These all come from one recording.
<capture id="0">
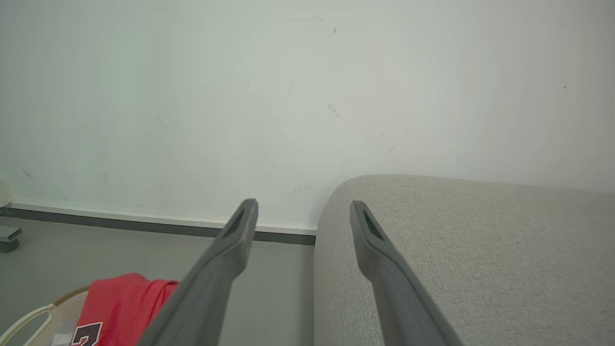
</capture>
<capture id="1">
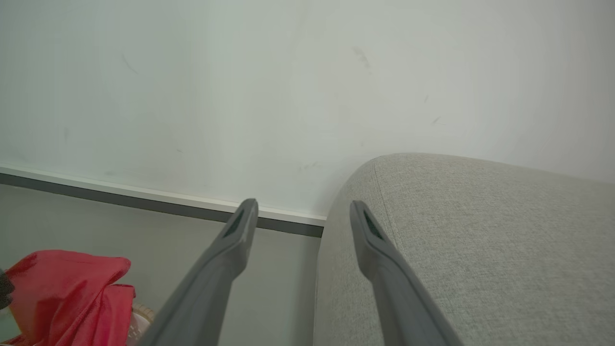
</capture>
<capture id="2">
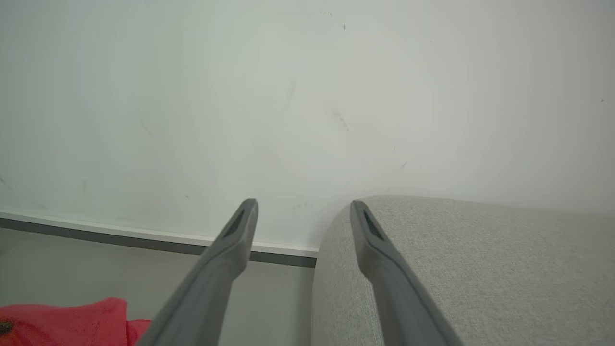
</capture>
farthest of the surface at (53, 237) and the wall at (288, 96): The surface at (53, 237).
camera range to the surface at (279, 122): 0.492 meters.
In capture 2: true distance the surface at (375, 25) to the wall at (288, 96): 0.197 meters.
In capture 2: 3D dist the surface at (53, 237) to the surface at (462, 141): 1.130 meters.
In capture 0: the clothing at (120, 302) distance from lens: 0.395 meters.
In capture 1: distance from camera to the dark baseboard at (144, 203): 0.609 meters.
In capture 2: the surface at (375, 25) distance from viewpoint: 0.403 meters.
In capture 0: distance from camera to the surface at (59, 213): 0.717 meters.
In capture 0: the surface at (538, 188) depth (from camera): 0.430 meters.
